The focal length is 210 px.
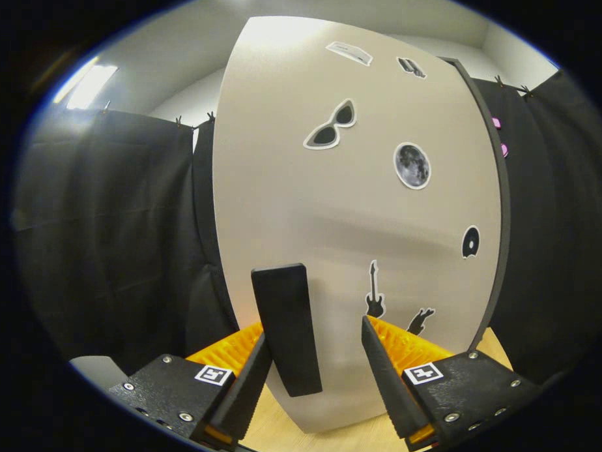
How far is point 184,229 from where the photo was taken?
39.16 inches

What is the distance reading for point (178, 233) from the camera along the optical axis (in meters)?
0.97

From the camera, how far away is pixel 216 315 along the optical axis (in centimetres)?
96.0

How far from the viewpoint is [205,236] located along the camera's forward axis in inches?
40.55

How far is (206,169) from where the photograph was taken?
1068mm

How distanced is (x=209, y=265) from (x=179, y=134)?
34.92 inches

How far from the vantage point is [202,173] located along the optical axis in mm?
1071

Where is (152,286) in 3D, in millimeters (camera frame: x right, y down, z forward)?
(-691, 303, 767)

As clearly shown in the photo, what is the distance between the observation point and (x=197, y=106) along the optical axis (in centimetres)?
119.3

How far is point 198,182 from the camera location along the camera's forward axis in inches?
42.11

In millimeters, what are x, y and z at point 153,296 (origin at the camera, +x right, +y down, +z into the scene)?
(-688, 358, 757)

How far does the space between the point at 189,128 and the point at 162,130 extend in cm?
22.6

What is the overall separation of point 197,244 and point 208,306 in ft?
1.21

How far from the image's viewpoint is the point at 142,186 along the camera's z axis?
805mm

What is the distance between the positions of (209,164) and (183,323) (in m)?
0.97

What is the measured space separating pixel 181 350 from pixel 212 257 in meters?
0.61

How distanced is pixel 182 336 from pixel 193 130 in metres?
1.36

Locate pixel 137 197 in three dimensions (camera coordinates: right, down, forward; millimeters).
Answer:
(-772, -155, 779)
